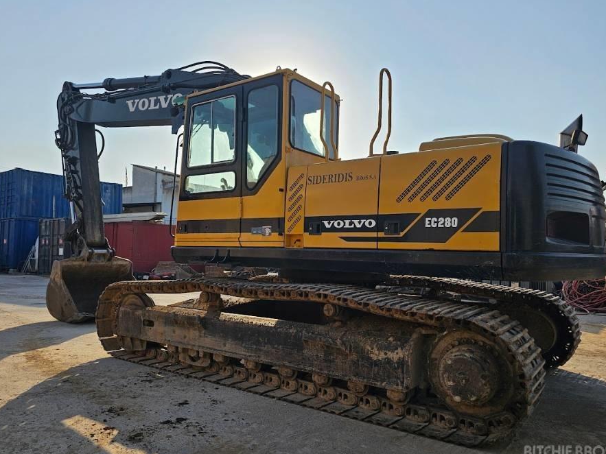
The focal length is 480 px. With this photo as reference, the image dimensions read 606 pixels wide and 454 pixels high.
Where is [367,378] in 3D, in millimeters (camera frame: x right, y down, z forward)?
(520, 1224, 3897)

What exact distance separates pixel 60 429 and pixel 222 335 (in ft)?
5.46

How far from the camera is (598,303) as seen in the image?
1122 cm

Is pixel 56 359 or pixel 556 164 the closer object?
pixel 556 164

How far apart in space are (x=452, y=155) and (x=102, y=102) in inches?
242

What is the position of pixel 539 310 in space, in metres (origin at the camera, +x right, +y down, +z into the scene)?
(2.44, 0.86, 5.00)

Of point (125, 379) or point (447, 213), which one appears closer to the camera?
point (447, 213)

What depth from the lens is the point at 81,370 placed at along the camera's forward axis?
5.27 meters

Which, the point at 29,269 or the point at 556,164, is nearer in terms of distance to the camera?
the point at 556,164

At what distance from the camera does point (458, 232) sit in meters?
3.79

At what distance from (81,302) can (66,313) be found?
0.34m

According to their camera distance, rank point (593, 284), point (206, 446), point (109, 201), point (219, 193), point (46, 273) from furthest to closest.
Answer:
point (109, 201) → point (46, 273) → point (593, 284) → point (219, 193) → point (206, 446)

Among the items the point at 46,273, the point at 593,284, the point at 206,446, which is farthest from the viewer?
the point at 46,273

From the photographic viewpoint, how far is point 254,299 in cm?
507

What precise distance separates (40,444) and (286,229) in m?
2.58

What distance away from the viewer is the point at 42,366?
213 inches

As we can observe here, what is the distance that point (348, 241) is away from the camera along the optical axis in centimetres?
431

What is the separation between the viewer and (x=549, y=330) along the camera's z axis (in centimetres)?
507

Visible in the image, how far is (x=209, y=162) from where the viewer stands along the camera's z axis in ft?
17.5

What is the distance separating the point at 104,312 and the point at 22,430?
2552 mm

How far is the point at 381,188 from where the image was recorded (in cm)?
417

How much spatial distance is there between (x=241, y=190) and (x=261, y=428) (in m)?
2.34

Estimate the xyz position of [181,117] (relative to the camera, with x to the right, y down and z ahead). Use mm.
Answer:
(-1670, -1505, 6659)
